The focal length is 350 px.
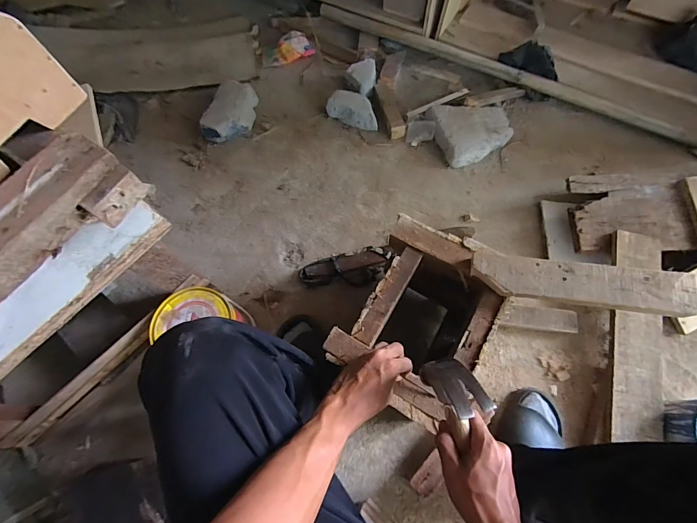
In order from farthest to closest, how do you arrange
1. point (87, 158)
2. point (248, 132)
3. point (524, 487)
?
1. point (248, 132)
2. point (524, 487)
3. point (87, 158)

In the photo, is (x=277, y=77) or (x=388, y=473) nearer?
(x=388, y=473)

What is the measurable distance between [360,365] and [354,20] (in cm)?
115.3

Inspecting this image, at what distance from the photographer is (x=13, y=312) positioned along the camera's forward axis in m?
0.364

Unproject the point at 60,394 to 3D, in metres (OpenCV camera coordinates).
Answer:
(-0.494, 0.228, 0.594)

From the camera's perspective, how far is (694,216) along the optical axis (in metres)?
0.792

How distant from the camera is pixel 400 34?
1092 millimetres

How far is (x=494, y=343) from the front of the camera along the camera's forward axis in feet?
2.511

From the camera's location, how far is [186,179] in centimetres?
95.5

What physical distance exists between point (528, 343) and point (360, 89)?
0.843 m

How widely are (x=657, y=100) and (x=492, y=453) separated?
1087 mm

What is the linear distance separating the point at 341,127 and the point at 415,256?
1.998ft

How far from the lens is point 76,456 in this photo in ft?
2.251

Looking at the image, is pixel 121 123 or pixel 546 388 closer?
pixel 546 388

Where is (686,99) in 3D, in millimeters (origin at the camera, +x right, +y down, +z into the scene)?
(909, -437, 933)

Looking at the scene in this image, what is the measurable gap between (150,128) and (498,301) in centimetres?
100.8

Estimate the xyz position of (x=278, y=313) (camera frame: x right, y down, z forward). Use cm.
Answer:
(-16.4, 12.2, 81.3)

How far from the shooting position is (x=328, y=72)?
113.9cm

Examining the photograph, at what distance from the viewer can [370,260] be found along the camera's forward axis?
836mm

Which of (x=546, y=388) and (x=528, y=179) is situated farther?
(x=528, y=179)

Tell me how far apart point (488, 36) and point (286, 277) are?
0.982 m

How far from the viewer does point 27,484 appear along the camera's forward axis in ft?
2.132

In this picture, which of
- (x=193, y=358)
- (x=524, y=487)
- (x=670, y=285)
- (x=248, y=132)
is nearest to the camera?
(x=193, y=358)
